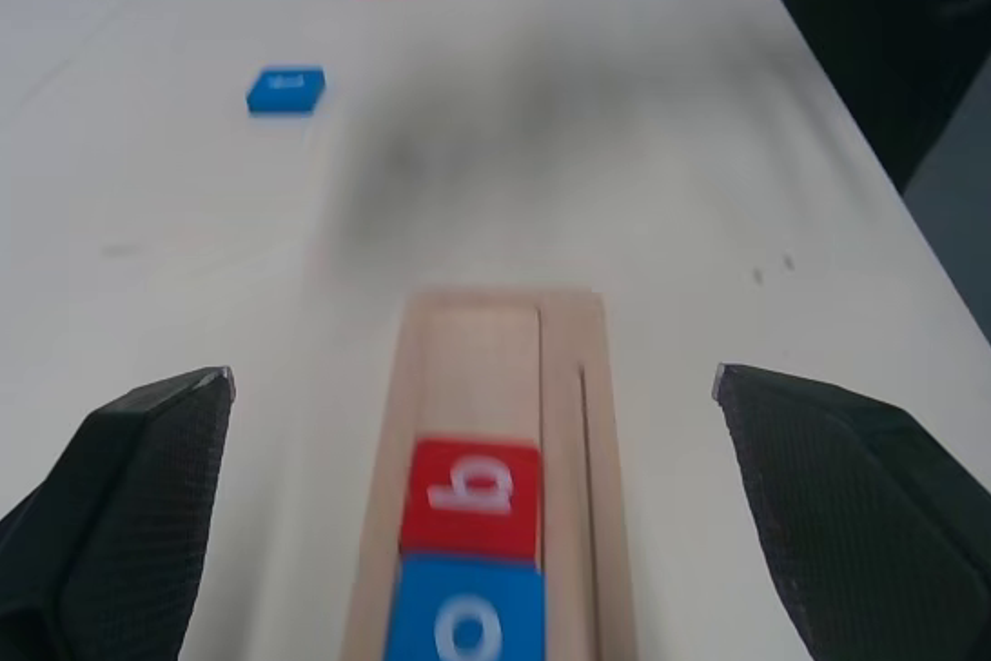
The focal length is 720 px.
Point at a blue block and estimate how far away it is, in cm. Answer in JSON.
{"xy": [287, 88], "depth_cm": 33.0}
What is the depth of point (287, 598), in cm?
16.3
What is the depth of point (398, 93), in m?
0.333
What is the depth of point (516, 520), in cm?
15.7
